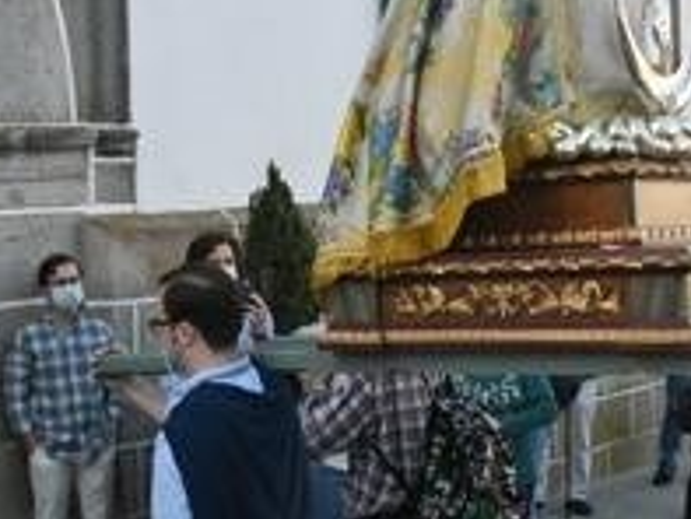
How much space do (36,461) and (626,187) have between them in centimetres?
401

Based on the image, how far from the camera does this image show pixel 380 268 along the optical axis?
3324mm

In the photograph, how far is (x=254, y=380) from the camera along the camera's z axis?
3.75 metres

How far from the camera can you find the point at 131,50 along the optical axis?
7.10 m

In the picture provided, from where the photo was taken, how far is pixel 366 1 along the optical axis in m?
8.33

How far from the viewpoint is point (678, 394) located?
950 centimetres

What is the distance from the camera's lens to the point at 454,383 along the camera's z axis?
4.60 metres

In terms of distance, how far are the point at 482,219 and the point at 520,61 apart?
0.33 m

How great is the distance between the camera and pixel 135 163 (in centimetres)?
718

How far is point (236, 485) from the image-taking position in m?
3.63

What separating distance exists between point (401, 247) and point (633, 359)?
1.73 feet

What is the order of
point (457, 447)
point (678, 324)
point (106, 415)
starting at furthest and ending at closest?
point (106, 415)
point (457, 447)
point (678, 324)

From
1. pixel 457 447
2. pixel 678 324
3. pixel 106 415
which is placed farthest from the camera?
pixel 106 415

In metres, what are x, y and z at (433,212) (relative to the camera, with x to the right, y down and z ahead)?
(0.17, -0.09, 3.28)

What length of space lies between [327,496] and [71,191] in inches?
80.8

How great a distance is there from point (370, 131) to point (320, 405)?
4.20 feet

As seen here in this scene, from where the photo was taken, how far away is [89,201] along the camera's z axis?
699 cm

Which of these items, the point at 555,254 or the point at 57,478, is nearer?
the point at 555,254

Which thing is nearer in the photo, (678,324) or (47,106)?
(678,324)

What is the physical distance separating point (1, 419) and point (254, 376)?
3.19 meters

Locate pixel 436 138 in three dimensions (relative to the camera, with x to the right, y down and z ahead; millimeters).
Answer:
(179, -237, 3314)

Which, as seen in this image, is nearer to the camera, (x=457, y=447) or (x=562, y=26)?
(x=562, y=26)

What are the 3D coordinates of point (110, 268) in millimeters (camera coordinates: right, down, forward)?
(-948, 33, 6962)
